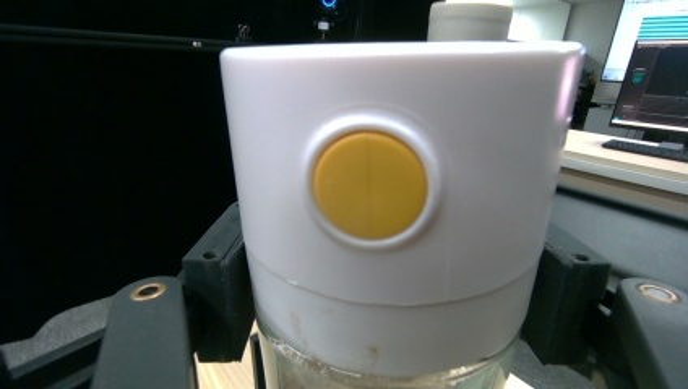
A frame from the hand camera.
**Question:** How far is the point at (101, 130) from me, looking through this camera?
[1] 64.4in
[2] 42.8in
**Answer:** [2]

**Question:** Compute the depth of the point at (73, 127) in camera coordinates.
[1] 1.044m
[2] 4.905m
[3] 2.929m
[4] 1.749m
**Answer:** [1]

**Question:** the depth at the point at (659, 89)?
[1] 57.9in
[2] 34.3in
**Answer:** [1]

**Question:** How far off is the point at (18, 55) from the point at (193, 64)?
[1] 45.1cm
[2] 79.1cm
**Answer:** [1]

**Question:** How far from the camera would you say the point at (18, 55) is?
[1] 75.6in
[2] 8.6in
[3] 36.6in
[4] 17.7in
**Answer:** [3]

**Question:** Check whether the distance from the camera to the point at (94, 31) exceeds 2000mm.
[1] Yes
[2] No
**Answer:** [2]

